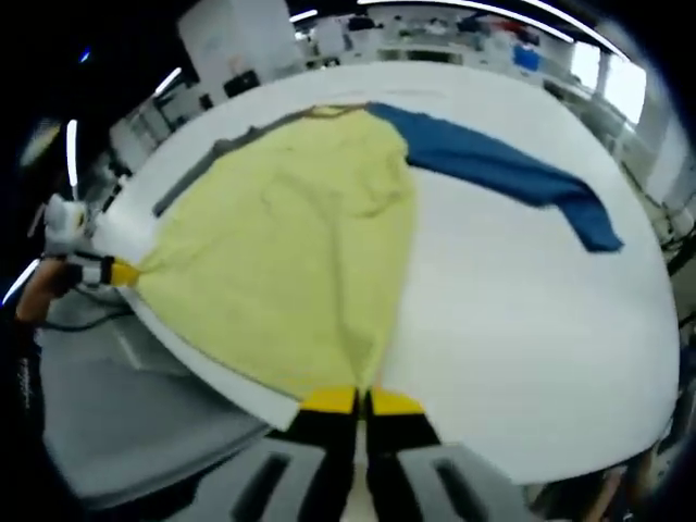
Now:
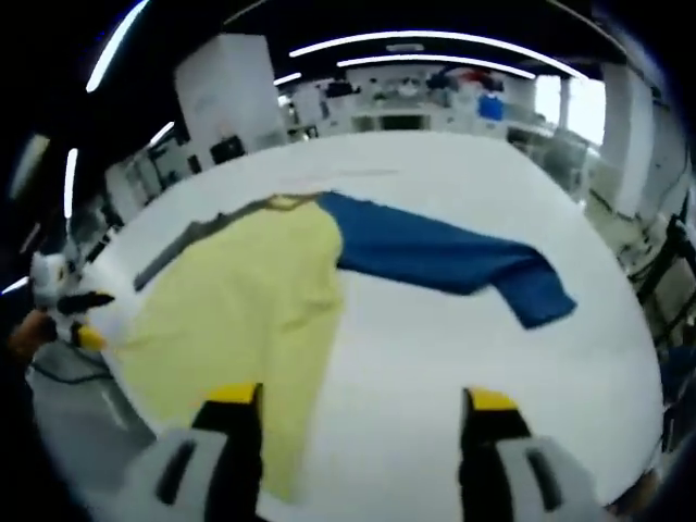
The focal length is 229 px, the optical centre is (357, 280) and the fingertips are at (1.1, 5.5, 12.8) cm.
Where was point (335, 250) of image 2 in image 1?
[400, 149]
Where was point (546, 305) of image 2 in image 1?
[602, 235]
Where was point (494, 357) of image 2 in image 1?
[566, 269]
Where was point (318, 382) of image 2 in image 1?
[404, 271]
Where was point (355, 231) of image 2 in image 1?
[416, 135]
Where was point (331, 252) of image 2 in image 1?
[396, 150]
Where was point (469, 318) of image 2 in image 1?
[538, 230]
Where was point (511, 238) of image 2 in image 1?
[566, 170]
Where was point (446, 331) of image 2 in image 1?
[523, 235]
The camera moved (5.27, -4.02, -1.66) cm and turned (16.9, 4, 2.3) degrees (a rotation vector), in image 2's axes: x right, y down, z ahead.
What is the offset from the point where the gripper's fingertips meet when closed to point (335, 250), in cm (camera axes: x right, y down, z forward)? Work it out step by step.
Match in image 1: (400, 149)
Lens distortion: too large to triangulate
Estimated depth ≈ 26.7 cm
Right of the camera = (x − centre x) × depth / focal length = (335 − 357) × 26.7 / 229 = -2.6 cm
Down from the camera = (y − centre y) × depth / focal length = (250 − 280) × 26.7 / 229 = -3.5 cm
From the fingertips = (right, down, depth) − fingertips = (-2.6, -3.5, 26.7) − (1.1, 5.5, 12.8) = (-3.7, -9.0, 13.9) cm
Between the fingers? no
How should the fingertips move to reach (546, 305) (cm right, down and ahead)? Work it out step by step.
Match in image 1: (602, 235)
Lens distortion: too large to triangulate
Estimated depth ≈ 17.7 cm
Right of the camera ≈ 19.8 cm
Down from the camera ≈ 2.5 cm
From the fingertips = (right, down, depth) − fingertips = (19.8, 2.5, 17.7) − (1.1, 5.5, 12.8) = (18.7, -3.0, 4.9) cm
Between the fingers? no
